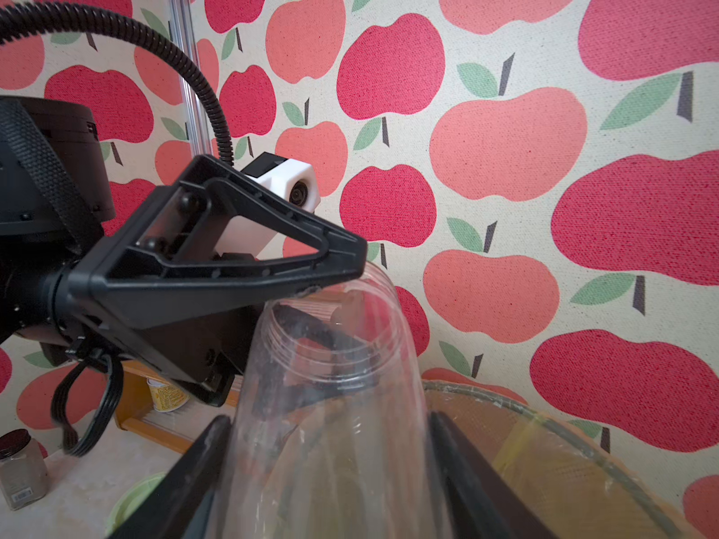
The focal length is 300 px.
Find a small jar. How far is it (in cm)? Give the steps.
Position in the image: (20, 476)
Edge pixels: (5, 434), (36, 501)
Size in the image = √((36 - 5)² + (501 - 434)²) = 74 px
Real size ≈ 11.4 cm
Distance = focal length · real size / size in the image = 300 · 11.4 / 74 = 46.2 cm
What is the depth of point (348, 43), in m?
0.52
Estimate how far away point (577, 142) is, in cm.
37.7
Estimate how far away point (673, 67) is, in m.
0.32
